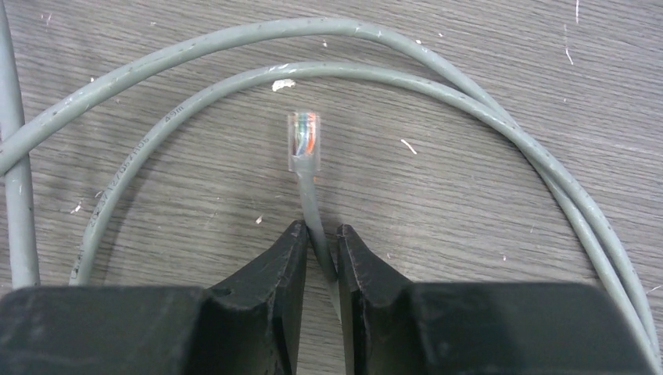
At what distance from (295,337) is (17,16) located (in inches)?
6.99

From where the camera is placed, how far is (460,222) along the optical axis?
6.26 inches

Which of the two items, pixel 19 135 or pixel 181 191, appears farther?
pixel 181 191

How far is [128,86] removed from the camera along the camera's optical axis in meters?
0.123

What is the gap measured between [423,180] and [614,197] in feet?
0.324

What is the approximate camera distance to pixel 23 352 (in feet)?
0.101

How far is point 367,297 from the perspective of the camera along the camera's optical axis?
6.8 cm

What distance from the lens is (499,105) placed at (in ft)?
0.510

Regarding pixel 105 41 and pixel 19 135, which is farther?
pixel 105 41

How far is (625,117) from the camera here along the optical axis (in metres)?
0.169

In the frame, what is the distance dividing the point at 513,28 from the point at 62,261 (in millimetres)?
234

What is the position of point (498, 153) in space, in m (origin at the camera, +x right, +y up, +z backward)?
(0.082, 0.019, -0.162)

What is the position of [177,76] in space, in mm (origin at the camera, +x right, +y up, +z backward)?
(-67, 52, -150)

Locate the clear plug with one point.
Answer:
[303,141]

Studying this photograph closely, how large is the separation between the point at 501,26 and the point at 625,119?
80 millimetres

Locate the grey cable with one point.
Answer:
(470, 101)

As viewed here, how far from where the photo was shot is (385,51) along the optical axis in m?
0.159

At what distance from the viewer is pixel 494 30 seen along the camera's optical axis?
0.165 meters
